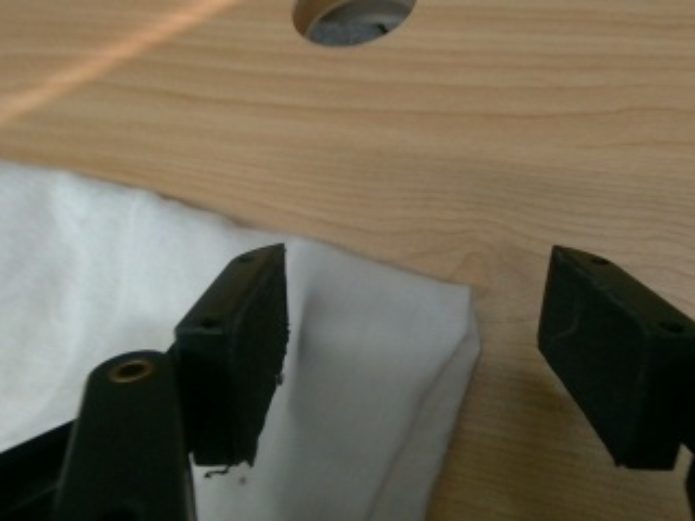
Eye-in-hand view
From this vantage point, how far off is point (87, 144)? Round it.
0.18 m
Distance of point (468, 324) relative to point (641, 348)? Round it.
0.06 m
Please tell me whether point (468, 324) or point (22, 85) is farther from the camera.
point (22, 85)
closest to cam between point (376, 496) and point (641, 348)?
point (641, 348)
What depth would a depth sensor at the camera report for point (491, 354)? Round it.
0.12 m
